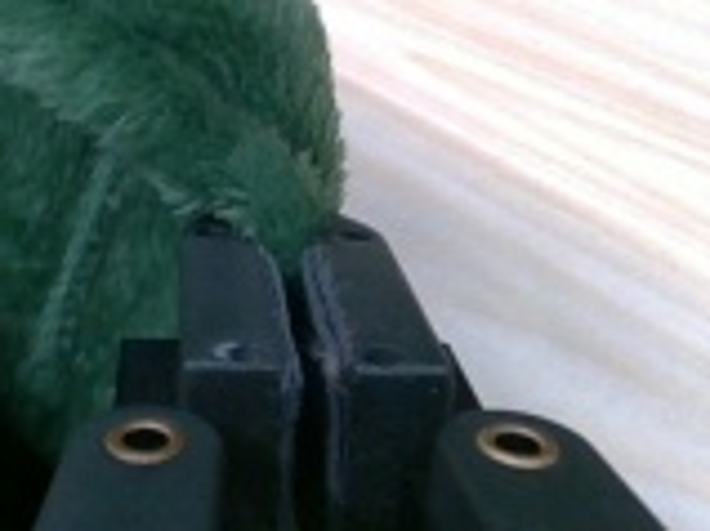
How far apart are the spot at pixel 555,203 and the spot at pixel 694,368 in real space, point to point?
2 inches.
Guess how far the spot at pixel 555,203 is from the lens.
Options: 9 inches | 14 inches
9 inches
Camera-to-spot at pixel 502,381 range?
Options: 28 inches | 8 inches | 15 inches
8 inches
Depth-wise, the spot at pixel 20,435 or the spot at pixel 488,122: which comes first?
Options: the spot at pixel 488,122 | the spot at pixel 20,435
the spot at pixel 20,435
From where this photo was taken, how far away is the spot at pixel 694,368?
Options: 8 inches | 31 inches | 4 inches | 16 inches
8 inches
